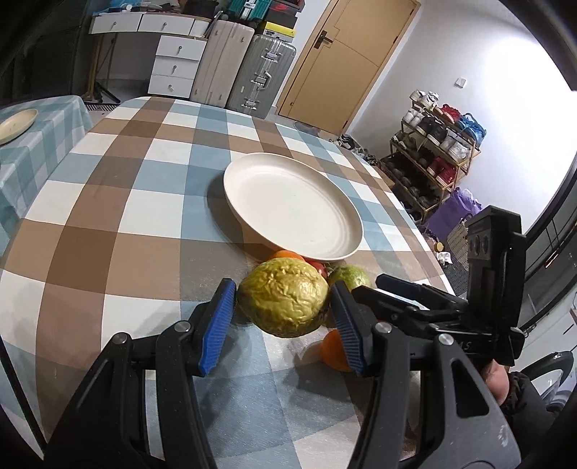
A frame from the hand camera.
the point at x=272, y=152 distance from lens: 0.406 m
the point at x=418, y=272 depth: 0.337 m
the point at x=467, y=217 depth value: 0.883 m
